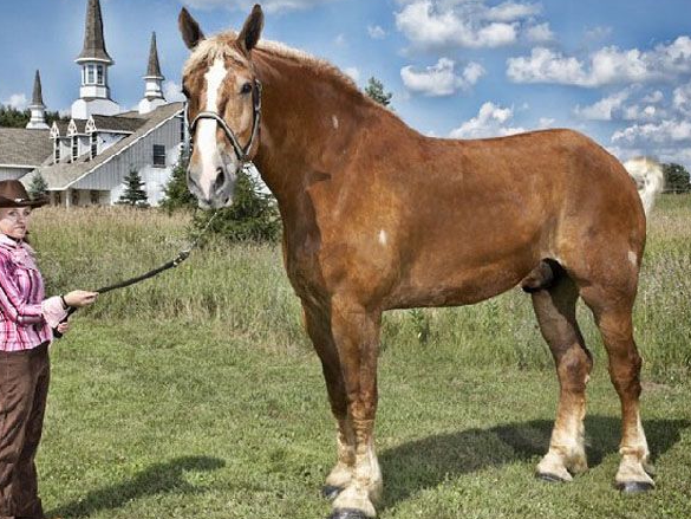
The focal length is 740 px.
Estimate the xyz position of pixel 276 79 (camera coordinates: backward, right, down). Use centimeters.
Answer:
(-380, -35, -92)

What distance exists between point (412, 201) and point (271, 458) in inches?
92.2

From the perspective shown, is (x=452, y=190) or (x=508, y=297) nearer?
(x=452, y=190)

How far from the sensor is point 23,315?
3.55 meters

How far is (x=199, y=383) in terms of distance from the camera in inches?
297

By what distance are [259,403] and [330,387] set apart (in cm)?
252

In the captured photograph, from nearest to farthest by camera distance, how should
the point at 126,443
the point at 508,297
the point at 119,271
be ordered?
the point at 126,443 → the point at 508,297 → the point at 119,271

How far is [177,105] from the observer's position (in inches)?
1608

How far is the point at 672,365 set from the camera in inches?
299

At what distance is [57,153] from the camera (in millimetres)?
42756

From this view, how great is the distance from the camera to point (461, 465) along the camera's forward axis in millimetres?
5155

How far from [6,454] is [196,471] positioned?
1611 millimetres

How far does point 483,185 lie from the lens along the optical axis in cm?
431

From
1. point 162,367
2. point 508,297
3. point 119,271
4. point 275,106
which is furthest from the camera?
point 119,271

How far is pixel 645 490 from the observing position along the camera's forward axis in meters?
4.58

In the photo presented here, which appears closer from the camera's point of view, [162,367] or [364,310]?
[364,310]

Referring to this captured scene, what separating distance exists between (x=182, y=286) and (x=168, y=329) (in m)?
1.36

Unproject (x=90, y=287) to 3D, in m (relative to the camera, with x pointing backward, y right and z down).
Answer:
(-11.86, -4.09, 0.45)

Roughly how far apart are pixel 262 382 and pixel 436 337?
8.01 ft

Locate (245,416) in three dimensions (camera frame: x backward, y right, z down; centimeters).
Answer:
(-643, -87, 137)

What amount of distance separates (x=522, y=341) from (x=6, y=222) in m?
5.99

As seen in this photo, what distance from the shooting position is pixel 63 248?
14.4 m

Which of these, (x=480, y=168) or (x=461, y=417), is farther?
(x=461, y=417)
